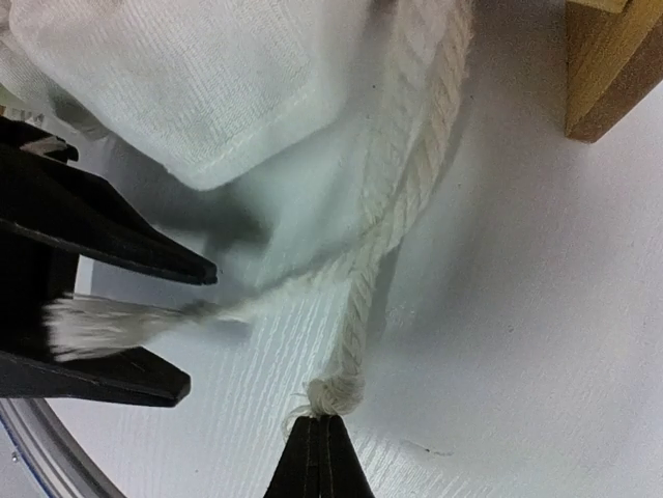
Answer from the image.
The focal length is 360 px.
What's the depth of the spot at pixel column 237, row 425 in this frame, in millimeters? Answer in a sentence.
Answer: The spot at pixel column 237, row 425 is at a depth of 129 millimetres.
How much greater is the camera distance to the spot at pixel column 335, row 285 than to the spot at pixel column 200, row 98, in millimeters? Answer in a sentence.
Answer: Taking the spot at pixel column 200, row 98 as the reference, the spot at pixel column 335, row 285 is farther away by 48 millimetres.
The spot at pixel column 609, row 328 — depth, in millimeters? Answer in a sentence.
Answer: By my estimate, the spot at pixel column 609, row 328 is 81 millimetres from the camera.
Determine the distance from the spot at pixel column 609, row 275 to the spot at pixel column 335, row 285. Give it in millimeters. Answer in a sentence.
Answer: The Euclidean distance from the spot at pixel column 609, row 275 to the spot at pixel column 335, row 285 measures 87 millimetres.
